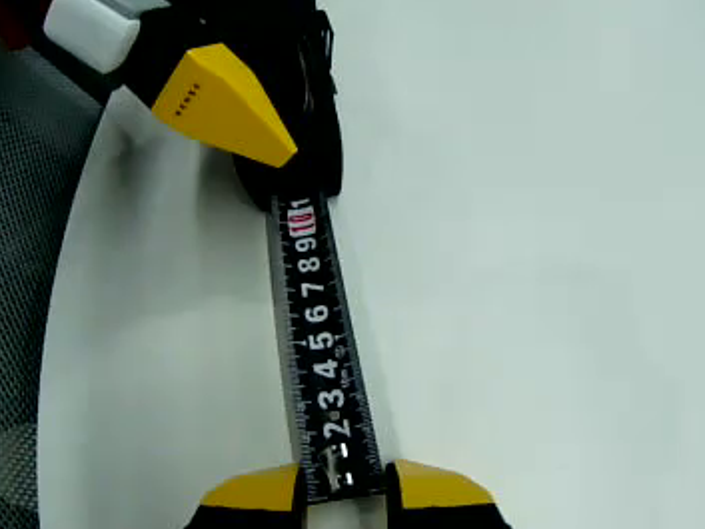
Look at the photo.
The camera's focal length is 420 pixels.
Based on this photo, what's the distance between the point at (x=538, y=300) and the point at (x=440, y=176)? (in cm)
Roughly 7.0 cm in a straight line.
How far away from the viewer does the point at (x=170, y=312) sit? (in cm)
Around 16.0 cm.
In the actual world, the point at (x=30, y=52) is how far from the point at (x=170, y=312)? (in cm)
That's roughly 21.5 cm.
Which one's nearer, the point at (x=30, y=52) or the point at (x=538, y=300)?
The point at (x=538, y=300) is closer to the camera.
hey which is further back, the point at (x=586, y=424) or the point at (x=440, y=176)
Looks like the point at (x=440, y=176).
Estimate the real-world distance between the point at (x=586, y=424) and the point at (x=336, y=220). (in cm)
About 12.6 cm apart.
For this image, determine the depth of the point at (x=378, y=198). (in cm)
Somewhere near 17.9 cm.
